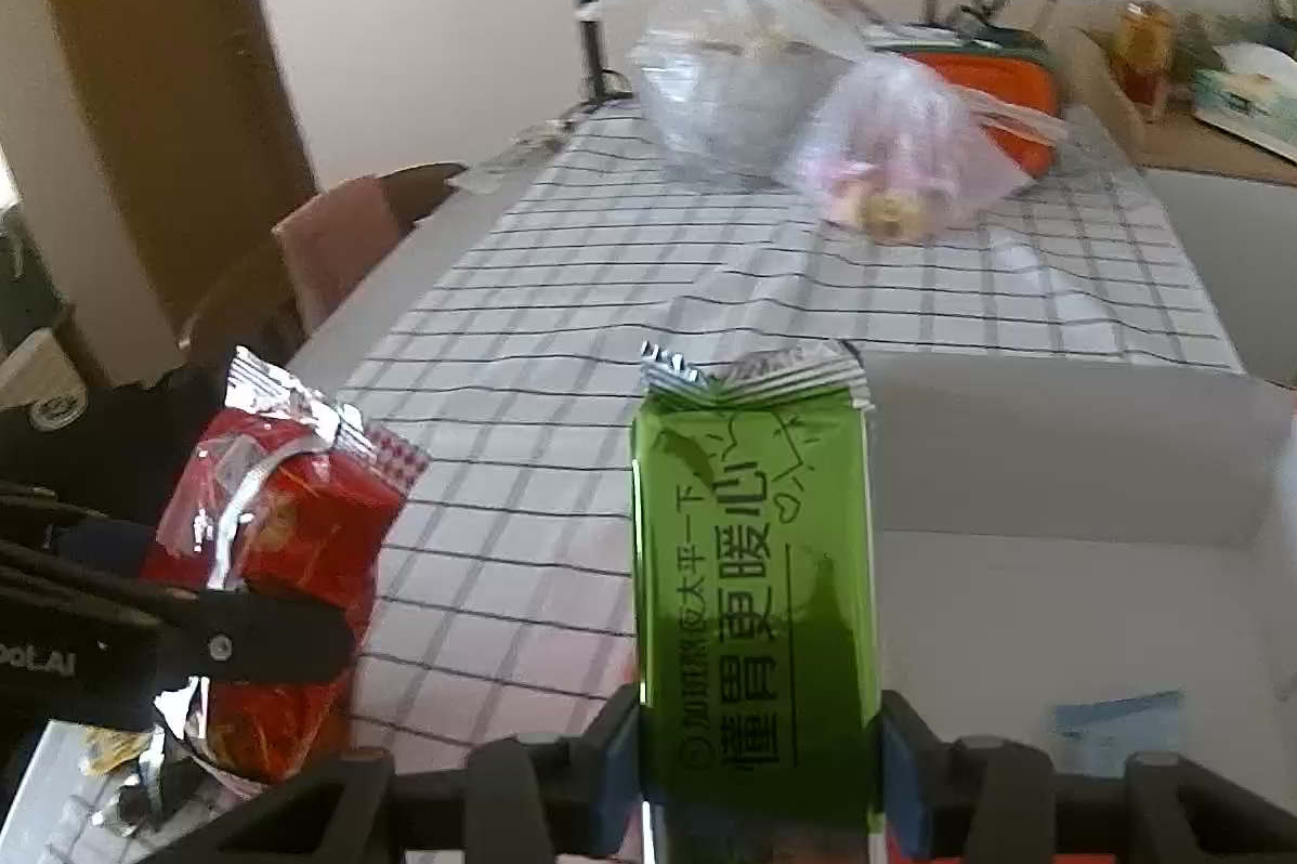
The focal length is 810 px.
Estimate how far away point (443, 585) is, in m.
0.430
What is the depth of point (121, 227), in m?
1.589
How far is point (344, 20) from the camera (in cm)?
99.0
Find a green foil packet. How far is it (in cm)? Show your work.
Pixel: (752, 496)
Edge pixels: (746, 362), (764, 818)
Size in the image = √((764 − 746)² + (818 − 362)²) = 456 px
Actual size ≈ 7.7 cm
Distance from the camera = focal length × actual size ÷ size in the image = 810 × 7.7 ÷ 456 = 13.7 cm
